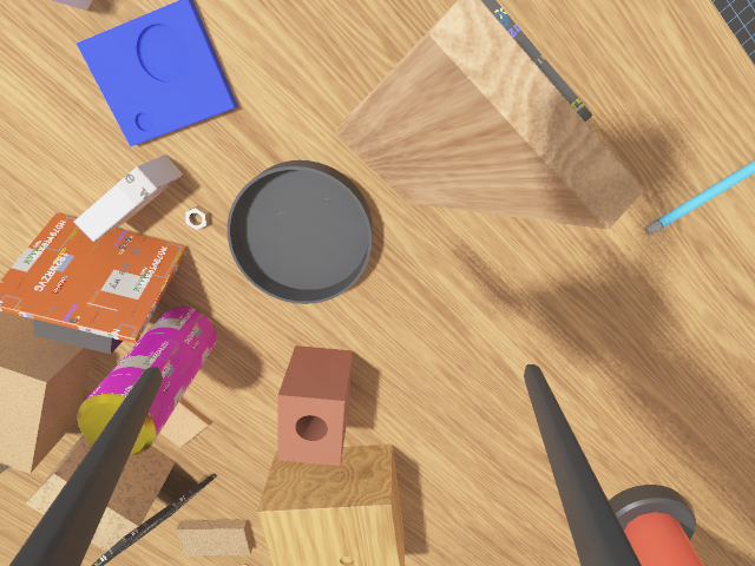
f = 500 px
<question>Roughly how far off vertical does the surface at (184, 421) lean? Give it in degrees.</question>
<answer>90</answer>
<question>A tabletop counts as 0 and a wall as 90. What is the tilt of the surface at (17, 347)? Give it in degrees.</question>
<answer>90</answer>
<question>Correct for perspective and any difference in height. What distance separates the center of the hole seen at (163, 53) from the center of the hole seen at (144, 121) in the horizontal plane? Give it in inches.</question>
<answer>2</answer>
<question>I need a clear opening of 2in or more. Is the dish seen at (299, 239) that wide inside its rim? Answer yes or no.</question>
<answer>Yes</answer>
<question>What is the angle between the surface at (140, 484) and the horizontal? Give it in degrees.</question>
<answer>90</answer>
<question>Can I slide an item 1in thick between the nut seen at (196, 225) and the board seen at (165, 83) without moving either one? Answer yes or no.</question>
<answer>Yes</answer>
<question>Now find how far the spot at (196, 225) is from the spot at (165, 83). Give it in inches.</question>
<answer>4</answer>
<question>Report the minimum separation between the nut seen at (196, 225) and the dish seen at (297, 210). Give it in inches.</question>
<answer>1</answer>
